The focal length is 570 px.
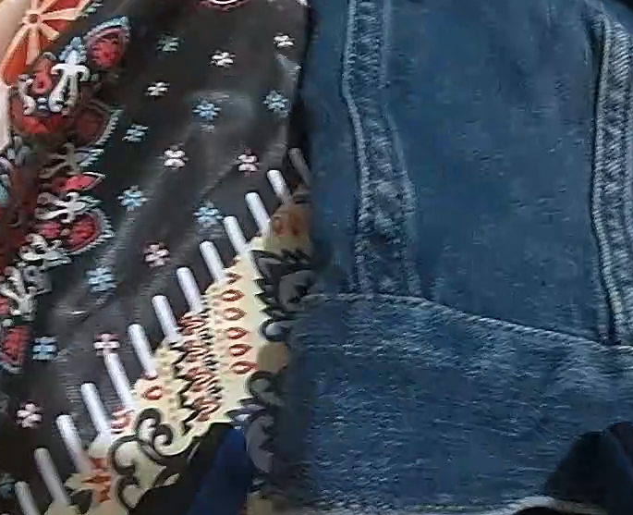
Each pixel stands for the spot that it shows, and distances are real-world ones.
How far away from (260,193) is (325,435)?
7.9 centimetres

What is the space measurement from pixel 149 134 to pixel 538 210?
11.1 centimetres

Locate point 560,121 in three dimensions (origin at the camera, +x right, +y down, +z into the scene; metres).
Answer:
(0.074, -0.043, 0.160)

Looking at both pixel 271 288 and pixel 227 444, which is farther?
pixel 271 288

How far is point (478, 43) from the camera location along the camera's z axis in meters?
0.173

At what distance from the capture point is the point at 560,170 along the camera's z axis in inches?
5.73

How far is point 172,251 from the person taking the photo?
5.91 inches

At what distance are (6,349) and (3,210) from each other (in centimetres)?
3.8

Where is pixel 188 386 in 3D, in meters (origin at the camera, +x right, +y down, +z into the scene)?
(-0.032, 0.031, 0.136)

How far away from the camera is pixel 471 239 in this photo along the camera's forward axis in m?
0.127

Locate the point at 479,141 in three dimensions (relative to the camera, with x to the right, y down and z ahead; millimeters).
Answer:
(44, -32, 149)

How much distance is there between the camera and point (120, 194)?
15.3cm

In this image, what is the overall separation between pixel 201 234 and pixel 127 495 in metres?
0.071

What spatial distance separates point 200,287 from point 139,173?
0.126 feet

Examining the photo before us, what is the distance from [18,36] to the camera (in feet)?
0.469

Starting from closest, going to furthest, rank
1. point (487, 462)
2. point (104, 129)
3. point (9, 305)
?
1. point (487, 462)
2. point (9, 305)
3. point (104, 129)

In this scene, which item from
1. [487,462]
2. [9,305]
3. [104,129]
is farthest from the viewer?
[104,129]

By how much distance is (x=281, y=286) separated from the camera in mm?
151

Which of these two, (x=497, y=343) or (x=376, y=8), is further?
(x=376, y=8)

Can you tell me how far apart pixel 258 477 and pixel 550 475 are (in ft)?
0.212

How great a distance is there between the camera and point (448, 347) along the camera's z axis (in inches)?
4.29

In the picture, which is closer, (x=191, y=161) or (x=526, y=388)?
(x=526, y=388)

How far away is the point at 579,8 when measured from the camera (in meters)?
0.182
